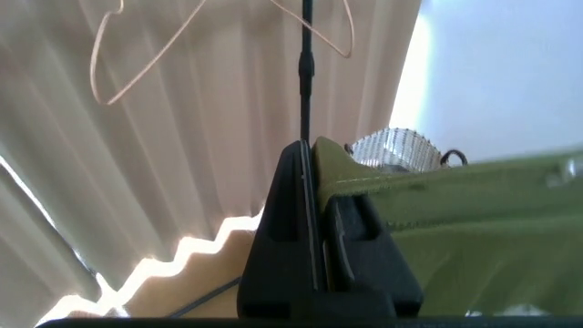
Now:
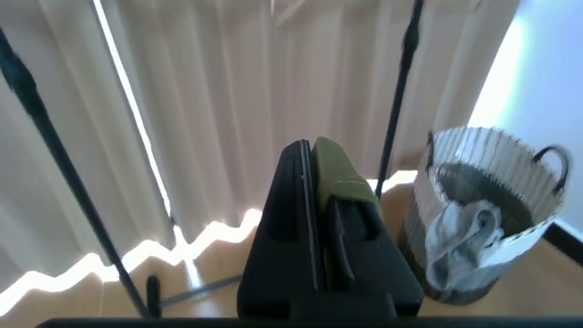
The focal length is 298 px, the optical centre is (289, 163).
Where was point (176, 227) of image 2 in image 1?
[98, 276]
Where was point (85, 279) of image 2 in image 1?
out of view
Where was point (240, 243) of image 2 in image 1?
[177, 276]
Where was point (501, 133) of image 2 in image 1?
[415, 133]
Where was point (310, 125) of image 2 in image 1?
[230, 146]
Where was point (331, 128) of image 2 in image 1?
[254, 146]
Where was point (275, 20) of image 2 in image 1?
[166, 46]
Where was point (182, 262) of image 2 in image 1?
[112, 310]
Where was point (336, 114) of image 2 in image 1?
[256, 131]
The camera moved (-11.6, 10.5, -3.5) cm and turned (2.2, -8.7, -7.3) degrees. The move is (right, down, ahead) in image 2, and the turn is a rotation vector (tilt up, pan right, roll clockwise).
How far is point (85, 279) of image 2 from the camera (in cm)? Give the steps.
Same point in image 1: out of view, so can't triangulate
Depth by eye ≈ 107.9 cm
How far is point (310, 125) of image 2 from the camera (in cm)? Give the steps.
Same point in image 1: (230, 146)
Lens distortion: small
Without the rotation = (230, 146) rotated by (-2.2, 8.7, 7.3) degrees = (278, 153)
Parallax in x = 278 − 310 = -32 px
Pixels from centre = 278 − 289 = -11 px
Depth = (focal length × move right − pixels from centre × move ahead) ÷ parallax = (298 × (-11.6) − (-11) × (-3.5)) ÷ (-32) = (-3456.8 − 38.5) ÷ (-32) = -3495.3 ÷ (-32) = 109.2 cm
